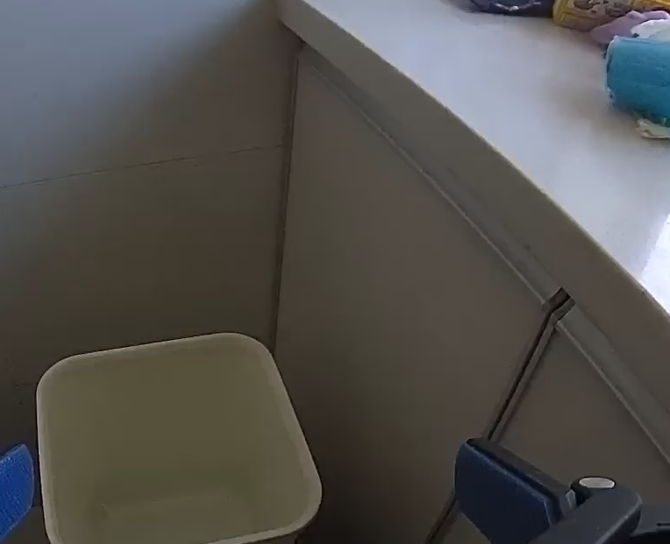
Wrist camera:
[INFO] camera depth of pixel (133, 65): 22.3 inches
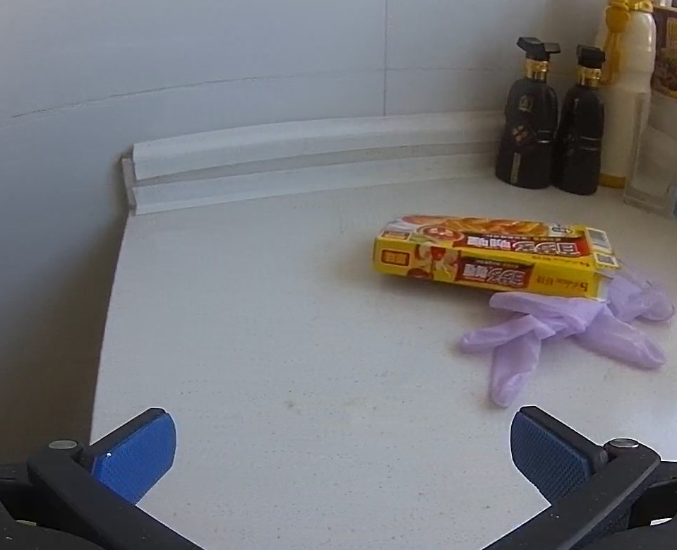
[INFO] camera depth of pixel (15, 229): 18.9 inches
